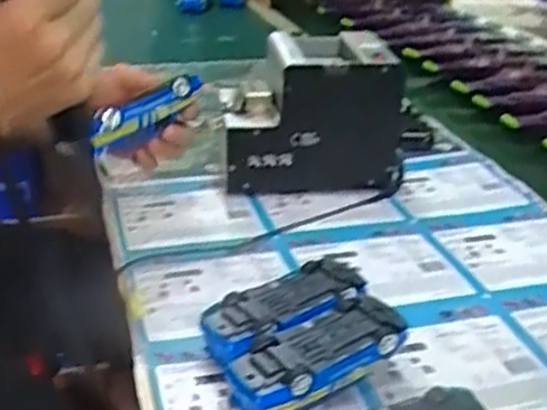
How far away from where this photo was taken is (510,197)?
842mm

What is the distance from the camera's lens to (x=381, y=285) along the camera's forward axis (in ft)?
2.14

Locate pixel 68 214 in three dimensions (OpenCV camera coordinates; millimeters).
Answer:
(-512, 24, 1854)

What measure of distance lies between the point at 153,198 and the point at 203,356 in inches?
10.83

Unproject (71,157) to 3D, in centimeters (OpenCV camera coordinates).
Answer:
(-60.4, -14.2, 221.3)

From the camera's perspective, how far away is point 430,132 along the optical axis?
981mm

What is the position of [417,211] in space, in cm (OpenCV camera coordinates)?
(15.6, 0.7, 80.2)

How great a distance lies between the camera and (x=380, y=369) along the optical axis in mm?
543

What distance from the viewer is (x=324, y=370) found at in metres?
0.49

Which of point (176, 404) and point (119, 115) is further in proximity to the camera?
point (119, 115)

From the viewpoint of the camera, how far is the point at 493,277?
0.67 metres

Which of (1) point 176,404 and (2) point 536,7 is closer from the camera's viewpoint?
(1) point 176,404

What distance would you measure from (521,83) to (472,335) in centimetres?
70.2

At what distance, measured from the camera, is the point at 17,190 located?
2.26m

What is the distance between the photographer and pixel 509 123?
1.01 m

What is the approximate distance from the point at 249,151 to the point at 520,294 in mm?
308

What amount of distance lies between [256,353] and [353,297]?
0.10m

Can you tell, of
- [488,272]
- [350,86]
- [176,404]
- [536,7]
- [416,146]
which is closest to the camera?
[176,404]

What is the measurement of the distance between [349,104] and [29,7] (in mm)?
368

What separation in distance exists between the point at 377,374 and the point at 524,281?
8.08 inches

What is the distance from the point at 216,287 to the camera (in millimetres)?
643

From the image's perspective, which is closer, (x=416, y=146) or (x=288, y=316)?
(x=288, y=316)

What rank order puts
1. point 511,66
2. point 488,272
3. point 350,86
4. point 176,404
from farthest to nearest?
point 511,66, point 350,86, point 488,272, point 176,404
